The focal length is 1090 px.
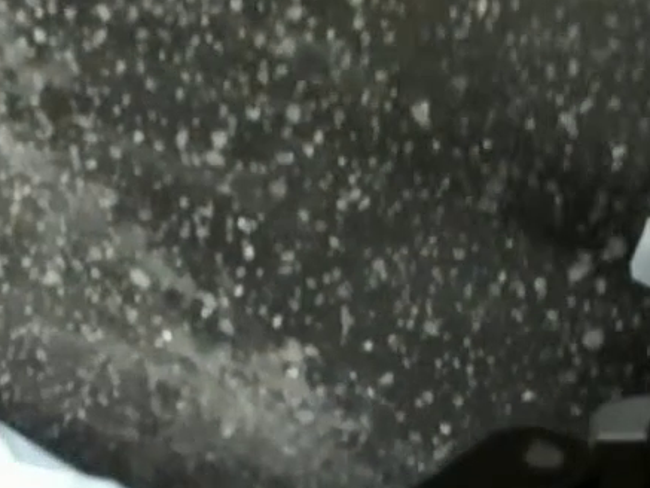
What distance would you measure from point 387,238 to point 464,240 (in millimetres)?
14

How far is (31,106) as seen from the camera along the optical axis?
21.3 cm

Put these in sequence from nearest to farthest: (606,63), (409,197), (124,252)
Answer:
(606,63)
(409,197)
(124,252)

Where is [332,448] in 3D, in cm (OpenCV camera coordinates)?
(0.2, 3.9, 21.4)

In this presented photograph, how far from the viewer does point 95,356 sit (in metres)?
0.226

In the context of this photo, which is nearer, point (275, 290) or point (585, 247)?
point (585, 247)

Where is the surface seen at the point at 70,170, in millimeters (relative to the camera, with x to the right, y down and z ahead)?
(-46, -14, 215)

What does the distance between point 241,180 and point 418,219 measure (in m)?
0.033

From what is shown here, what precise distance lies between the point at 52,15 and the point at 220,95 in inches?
1.30

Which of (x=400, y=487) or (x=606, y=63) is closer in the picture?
(x=606, y=63)

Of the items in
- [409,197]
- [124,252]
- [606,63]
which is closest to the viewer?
[606,63]

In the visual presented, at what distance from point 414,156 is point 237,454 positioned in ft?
0.238

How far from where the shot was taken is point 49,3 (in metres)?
0.205

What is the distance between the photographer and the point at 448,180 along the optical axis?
188mm

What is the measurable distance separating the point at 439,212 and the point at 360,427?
4.7 cm

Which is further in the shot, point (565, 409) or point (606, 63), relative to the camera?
point (565, 409)

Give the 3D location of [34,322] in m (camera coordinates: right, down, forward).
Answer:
(-0.055, 0.015, 0.229)

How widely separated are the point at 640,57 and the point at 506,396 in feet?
0.219

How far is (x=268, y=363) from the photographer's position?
0.213m

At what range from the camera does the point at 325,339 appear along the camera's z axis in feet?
0.678

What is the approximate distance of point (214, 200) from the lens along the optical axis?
0.206m

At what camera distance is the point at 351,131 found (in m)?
0.192

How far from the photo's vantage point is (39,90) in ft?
0.693
